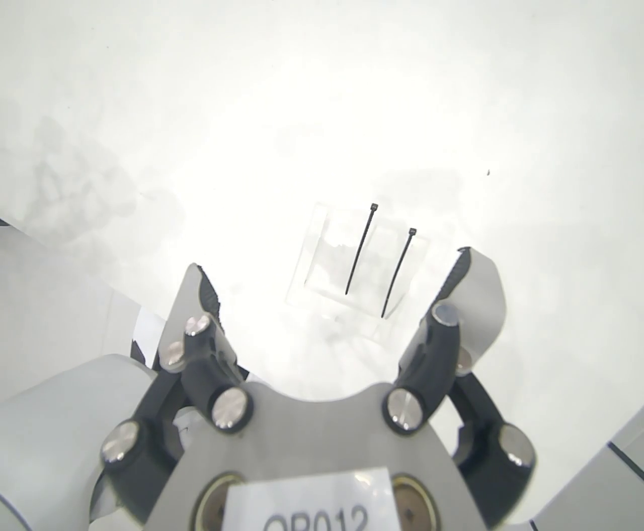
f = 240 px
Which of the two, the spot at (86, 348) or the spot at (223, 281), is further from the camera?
the spot at (86, 348)
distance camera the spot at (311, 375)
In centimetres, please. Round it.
24 cm
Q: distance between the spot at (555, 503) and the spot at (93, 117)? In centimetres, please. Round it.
63 cm
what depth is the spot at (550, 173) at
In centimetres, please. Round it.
17 cm
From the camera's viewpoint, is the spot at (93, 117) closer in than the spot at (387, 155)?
no
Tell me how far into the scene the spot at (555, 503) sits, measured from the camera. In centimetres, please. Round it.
21 cm
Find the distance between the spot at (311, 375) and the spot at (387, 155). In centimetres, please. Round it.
24 cm
